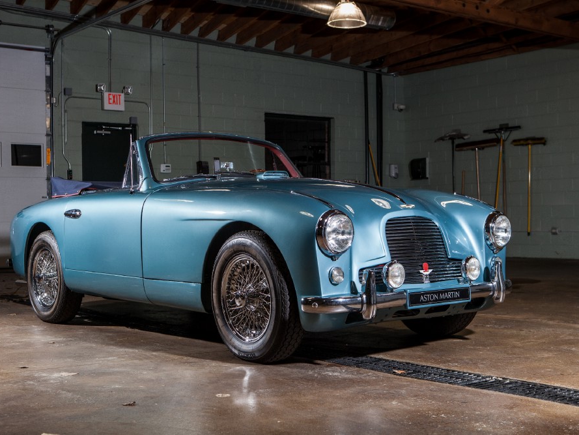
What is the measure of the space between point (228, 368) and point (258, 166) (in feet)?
5.89

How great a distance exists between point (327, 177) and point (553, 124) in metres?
4.47

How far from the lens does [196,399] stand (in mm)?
2927

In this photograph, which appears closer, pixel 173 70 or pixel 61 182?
pixel 61 182

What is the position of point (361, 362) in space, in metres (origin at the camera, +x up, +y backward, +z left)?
(-0.73, -3.70, -0.36)

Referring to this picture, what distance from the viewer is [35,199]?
11129 mm

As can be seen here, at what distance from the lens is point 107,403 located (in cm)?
289

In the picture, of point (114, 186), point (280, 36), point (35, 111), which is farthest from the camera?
point (280, 36)

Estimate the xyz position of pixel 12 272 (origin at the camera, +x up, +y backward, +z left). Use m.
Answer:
(-0.75, -10.06, 3.77)

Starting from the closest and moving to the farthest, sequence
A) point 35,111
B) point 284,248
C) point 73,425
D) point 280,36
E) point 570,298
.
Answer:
point 73,425 → point 284,248 → point 570,298 → point 35,111 → point 280,36

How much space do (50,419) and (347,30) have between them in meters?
11.8

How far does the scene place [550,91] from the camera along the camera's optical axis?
13.6 metres

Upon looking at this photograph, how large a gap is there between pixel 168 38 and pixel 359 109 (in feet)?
15.2

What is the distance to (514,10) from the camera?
11167mm

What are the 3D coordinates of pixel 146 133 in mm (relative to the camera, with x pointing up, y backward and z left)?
(1449, -12774, 2460)

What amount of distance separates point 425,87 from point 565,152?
365cm

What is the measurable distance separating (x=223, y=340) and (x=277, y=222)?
83 centimetres

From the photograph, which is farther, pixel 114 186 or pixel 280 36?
pixel 280 36

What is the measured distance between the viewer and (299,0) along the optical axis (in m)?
10.7

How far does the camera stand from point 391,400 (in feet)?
9.51

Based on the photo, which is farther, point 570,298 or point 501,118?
point 501,118

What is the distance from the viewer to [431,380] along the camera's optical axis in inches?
128

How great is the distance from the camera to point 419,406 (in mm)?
2793
